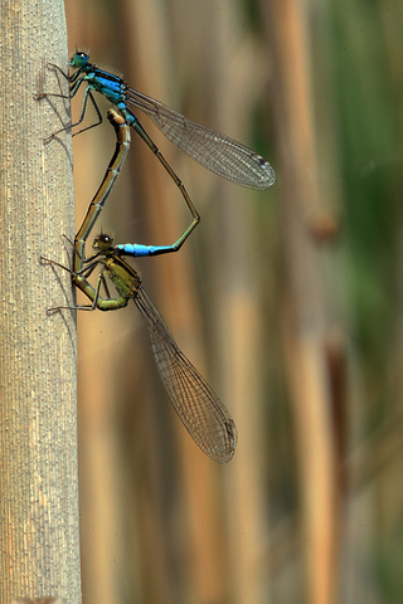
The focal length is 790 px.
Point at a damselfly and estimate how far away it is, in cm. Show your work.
Position in the image: (163, 342)
Endpoints: (110, 111), (218, 461)
Span in pixels = √((218 - 110)² + (461 - 111)²) = 366 px
Physical span ≈ 3.6 cm
Distance from the camera = focal length · physical span / span in pixels = 790 · 3.6 / 366 = 7.8 cm
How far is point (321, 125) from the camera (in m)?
0.091
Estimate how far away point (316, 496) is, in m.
0.092
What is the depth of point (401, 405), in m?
0.092
